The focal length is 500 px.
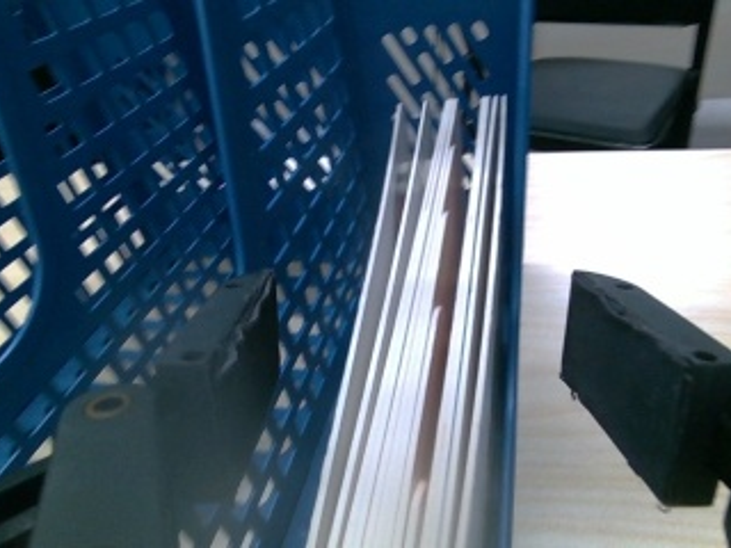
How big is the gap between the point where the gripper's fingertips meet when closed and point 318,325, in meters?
0.11

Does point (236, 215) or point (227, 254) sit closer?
point (236, 215)

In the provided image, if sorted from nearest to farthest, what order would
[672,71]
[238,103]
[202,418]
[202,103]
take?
[202,418]
[238,103]
[202,103]
[672,71]

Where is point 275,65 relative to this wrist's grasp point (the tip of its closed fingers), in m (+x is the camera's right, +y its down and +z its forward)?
(-0.043, -0.079, 0.061)

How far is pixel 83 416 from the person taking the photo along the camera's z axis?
6.4 centimetres

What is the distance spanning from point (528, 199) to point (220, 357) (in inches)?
12.49

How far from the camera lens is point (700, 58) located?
2.763 feet

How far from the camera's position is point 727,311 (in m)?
0.25

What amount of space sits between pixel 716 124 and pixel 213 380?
1.77 meters

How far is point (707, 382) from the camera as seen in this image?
0.07m

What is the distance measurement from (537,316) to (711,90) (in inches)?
61.82

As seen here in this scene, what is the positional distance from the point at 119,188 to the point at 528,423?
205 mm

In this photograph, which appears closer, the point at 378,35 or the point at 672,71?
the point at 378,35

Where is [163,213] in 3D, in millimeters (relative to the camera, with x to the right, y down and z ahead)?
(-97, -29, 242)

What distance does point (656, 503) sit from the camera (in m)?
0.18

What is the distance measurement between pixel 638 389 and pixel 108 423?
76 mm

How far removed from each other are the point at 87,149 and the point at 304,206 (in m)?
0.09

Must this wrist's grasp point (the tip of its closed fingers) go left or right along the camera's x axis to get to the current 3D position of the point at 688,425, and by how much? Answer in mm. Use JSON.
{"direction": "right", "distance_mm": 33}

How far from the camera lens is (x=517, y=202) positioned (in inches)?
4.96

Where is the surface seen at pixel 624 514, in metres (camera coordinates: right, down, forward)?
(0.098, 0.091, 0.183)

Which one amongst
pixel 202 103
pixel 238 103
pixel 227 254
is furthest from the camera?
pixel 227 254

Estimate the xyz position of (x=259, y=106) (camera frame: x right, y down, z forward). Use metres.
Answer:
(-0.034, -0.055, 0.162)

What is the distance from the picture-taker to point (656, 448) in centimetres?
7.3

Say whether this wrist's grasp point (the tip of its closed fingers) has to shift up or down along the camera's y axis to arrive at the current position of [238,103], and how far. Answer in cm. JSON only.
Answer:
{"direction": "up", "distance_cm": 5.8}

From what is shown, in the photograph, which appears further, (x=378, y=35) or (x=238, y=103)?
(x=378, y=35)

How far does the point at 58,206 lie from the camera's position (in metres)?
0.19

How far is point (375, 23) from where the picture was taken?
0.23 m
